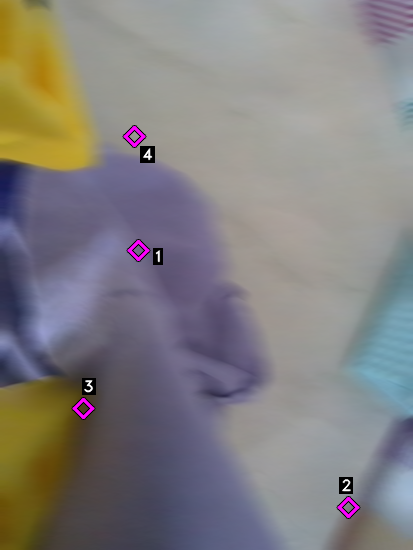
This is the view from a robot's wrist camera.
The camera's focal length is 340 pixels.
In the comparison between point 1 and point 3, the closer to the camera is point 3.
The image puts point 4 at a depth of 30.6 centimetres.
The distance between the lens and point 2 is 49.8 centimetres.
